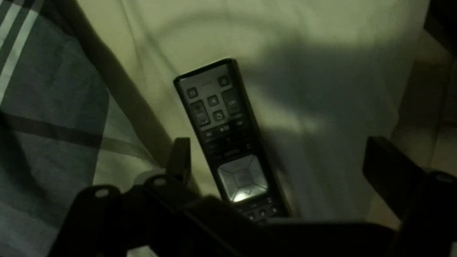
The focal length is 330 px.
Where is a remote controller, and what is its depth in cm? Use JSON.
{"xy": [230, 138], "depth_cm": 25.5}
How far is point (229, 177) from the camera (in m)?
0.258
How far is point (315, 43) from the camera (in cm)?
26.3
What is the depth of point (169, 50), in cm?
27.2
